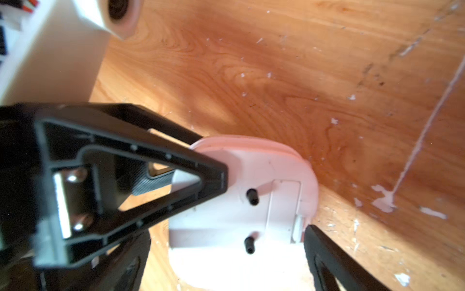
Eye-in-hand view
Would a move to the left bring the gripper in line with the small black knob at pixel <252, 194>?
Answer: no
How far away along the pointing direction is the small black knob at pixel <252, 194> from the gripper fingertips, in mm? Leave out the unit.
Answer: 13
